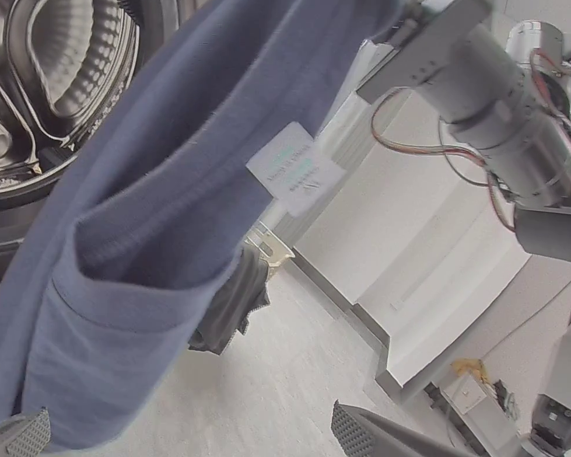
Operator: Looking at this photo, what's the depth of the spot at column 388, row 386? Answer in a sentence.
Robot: The distance between the lens and the spot at column 388, row 386 is 156.8 centimeters.
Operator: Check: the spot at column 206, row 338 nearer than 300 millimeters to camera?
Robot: No
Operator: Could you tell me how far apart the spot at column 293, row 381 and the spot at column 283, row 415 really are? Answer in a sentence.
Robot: As the crow flies, the spot at column 293, row 381 to the spot at column 283, row 415 is 20.9 centimeters.
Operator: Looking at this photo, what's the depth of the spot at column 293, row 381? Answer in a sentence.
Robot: Relative to the camera, the spot at column 293, row 381 sits at a depth of 104.0 centimeters.
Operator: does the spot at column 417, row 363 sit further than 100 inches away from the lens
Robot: No
